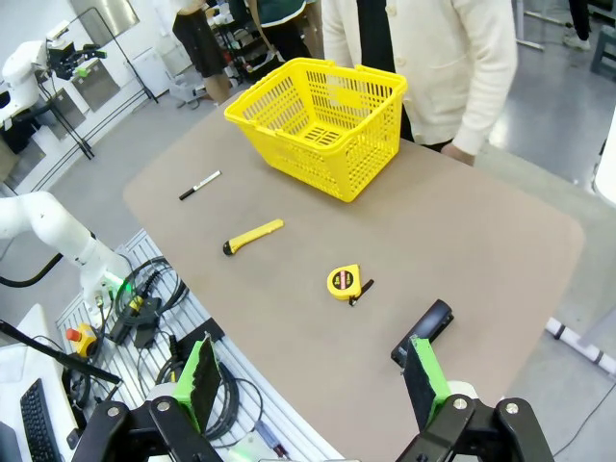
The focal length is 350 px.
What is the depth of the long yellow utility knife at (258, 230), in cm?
76.6
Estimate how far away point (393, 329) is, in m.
0.552
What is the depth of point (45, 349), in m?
0.528
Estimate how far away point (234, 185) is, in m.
0.885
